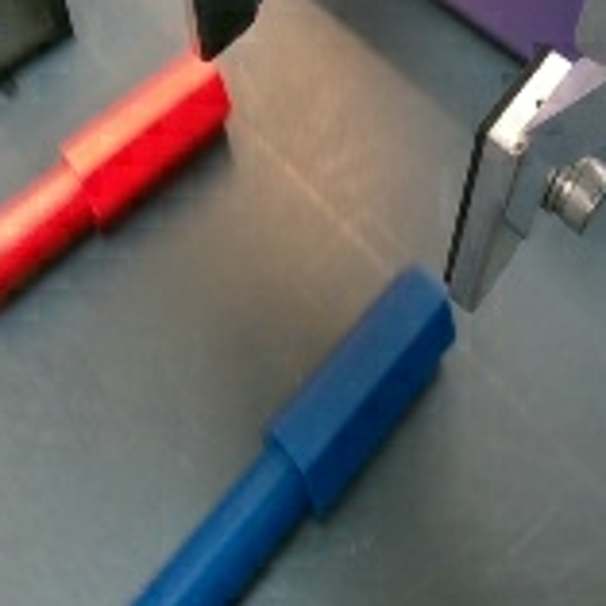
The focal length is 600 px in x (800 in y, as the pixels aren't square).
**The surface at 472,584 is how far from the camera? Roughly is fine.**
about 15 centimeters

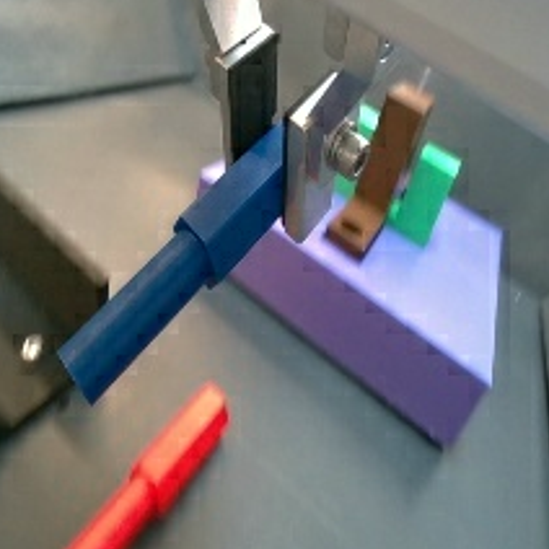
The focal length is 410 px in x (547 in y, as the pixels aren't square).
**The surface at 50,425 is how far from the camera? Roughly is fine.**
about 20 centimeters

